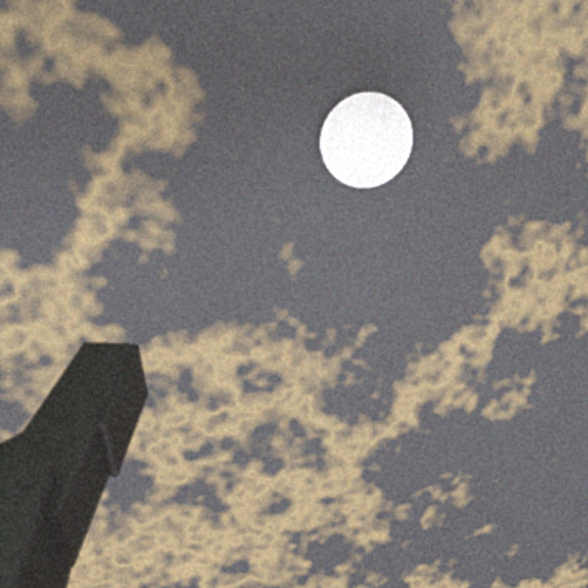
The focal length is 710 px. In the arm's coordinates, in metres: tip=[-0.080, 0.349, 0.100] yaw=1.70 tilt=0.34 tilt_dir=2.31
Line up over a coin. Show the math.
Coin: at (365, 139)
Spot straight below the gripper: (310, 226)
Error right in the picture ~ 0.014 m
Error up in the picture ~ 0.023 m
Picture right, in the arm's axes = (cos(yaw), sin(yaw)) = (cos(1.70), sin(1.70)) = (-0.129, 0.992)
Picture up, in the arm's axes = (-sin(yaw), cos(yaw)) = (-0.992, -0.129)
Move = error right * picture right + error up * picture up = 0.014 * (-0.129, 0.992) + 0.023 * (-0.992, -0.129) = (-0.025, 0.011) m
Target = tip + move = (-0.080, 0.349) + (-0.025, 0.011) = (-0.105, 0.360) m
Length of the move = sqrt((-0.025)**2 + 0.011**2) = 0.027 m
Lined up before moving (within 0.02 m)? 0.027 >= 0.02, so no
